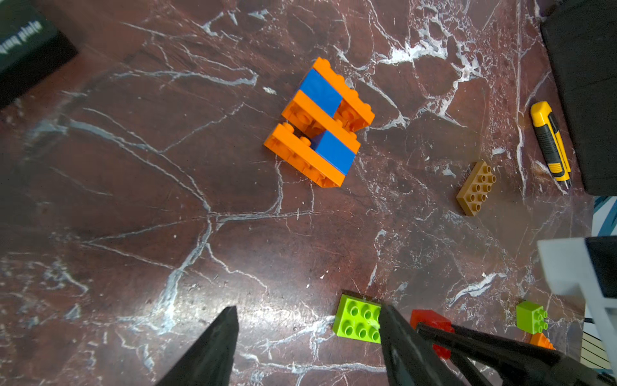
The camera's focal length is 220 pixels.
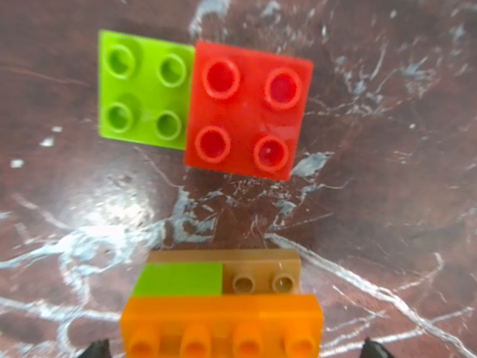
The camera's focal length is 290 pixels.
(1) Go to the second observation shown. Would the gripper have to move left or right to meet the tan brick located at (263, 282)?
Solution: right
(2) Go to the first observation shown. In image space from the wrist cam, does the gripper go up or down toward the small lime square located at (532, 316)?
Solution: down
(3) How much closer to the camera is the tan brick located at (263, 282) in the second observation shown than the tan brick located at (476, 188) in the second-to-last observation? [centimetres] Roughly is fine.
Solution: 15 centimetres
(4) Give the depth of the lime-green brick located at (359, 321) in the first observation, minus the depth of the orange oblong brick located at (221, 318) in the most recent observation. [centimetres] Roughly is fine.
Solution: 11 centimetres
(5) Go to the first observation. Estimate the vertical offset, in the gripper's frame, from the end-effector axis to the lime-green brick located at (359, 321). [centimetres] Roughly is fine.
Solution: 10 centimetres down
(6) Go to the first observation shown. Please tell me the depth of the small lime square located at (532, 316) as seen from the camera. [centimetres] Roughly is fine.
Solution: 31 centimetres
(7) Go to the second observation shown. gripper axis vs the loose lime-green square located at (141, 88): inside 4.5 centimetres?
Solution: no
